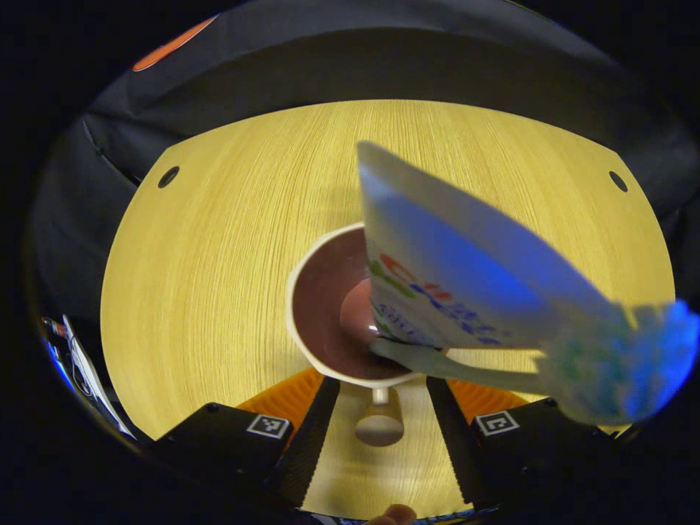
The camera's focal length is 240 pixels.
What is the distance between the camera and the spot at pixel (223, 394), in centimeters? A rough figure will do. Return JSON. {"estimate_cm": 22}
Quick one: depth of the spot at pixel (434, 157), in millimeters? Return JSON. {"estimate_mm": 283}
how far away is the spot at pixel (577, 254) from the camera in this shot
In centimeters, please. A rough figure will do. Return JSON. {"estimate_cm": 20}
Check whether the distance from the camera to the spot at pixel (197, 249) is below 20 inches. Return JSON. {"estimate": true}
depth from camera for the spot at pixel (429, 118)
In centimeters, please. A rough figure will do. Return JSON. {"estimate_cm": 32}
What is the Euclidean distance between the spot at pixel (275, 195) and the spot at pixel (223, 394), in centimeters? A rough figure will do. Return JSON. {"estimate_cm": 31}
